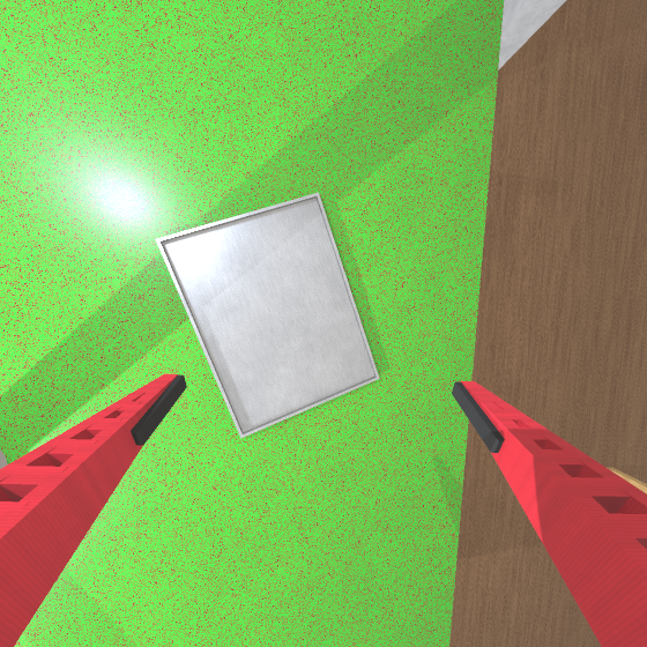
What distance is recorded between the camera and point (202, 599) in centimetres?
37.0

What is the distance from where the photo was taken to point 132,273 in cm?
32.0

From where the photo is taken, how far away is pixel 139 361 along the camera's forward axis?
0.329 meters

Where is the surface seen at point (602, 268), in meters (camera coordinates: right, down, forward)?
(1.714, -0.337, 1.566)

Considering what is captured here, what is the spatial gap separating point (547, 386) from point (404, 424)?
66.56 inches

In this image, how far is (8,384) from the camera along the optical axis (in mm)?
303

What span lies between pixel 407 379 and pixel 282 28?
20.27 inches

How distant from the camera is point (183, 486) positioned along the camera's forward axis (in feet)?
1.156

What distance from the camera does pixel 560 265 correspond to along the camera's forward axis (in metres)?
1.501

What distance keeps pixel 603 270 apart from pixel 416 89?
1.988 m

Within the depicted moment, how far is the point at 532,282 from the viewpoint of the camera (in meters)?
1.470

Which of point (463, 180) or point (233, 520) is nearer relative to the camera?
point (233, 520)

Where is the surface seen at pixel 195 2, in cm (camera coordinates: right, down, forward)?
(-15.5, -39.0, 31.0)

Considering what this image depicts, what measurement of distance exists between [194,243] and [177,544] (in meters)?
0.416

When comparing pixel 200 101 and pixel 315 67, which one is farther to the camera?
pixel 315 67

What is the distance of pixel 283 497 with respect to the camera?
38.3cm
